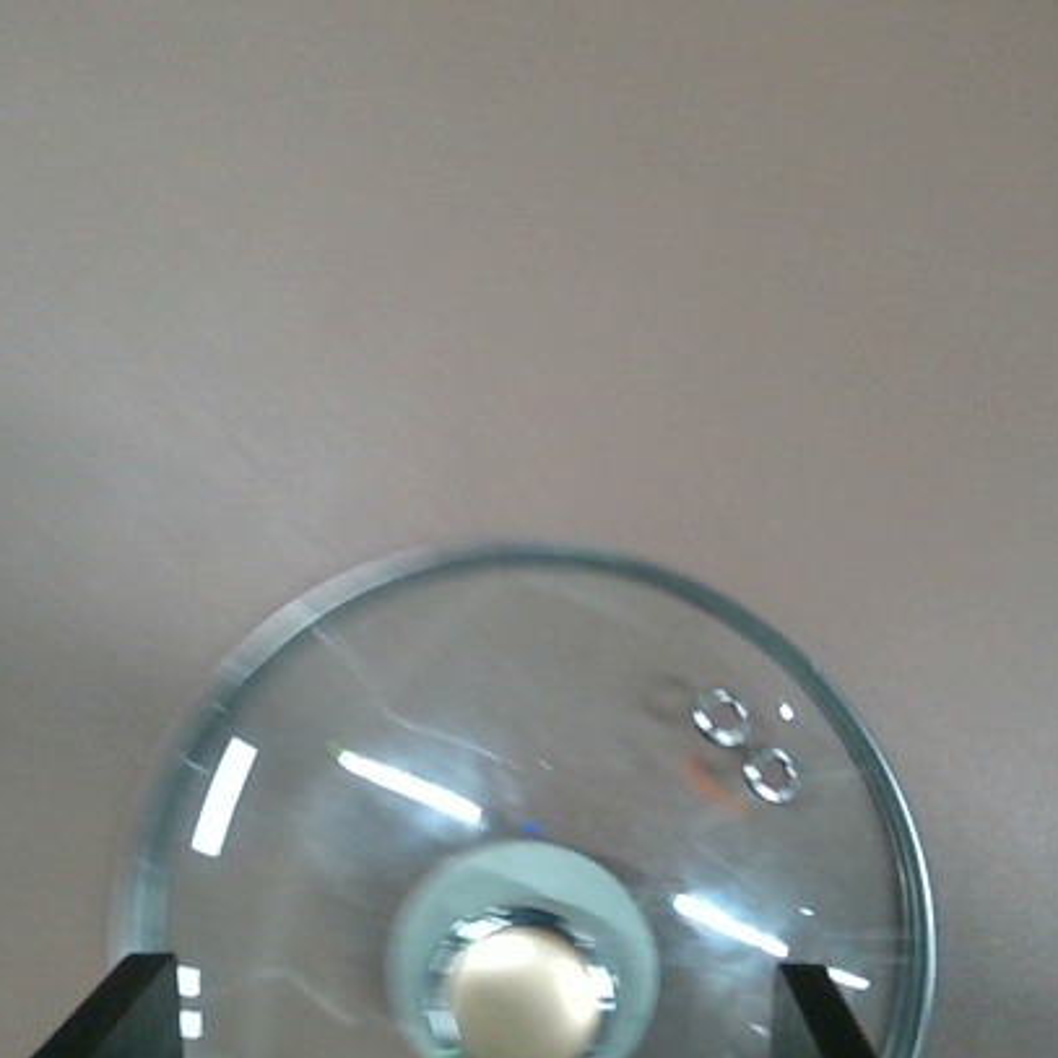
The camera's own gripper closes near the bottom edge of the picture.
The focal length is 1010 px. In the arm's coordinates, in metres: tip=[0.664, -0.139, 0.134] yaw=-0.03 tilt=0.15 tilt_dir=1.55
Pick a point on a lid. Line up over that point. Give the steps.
Lid: pixel (500, 820)
Where the gripper would land: (503, 898)
Offset right in the picture ≈ -0.002 m
Offset up in the picture ≈ 0.015 m
Picture right, in the arm's axes = (cos(yaw), sin(yaw)) = (cos(-0.03), sin(-0.03)) = (1.000, -0.030)
Picture up, in the arm's axes = (-sin(yaw), cos(yaw)) = (0.030, 1.000)
Move = offset right × picture right + offset up × picture up = -0.002 × (1.000, -0.030) + 0.015 × (0.030, 1.000) = (-0.002, 0.015) m
Target = tip + move = (0.664, -0.139) + (-0.002, 0.015) = (0.662, -0.124) m
Distance to move = √((-0.002)² + 0.015²) = 0.015 m
Lined up before the move (within 0.02 m)? 0.015 < 0.02, so yes
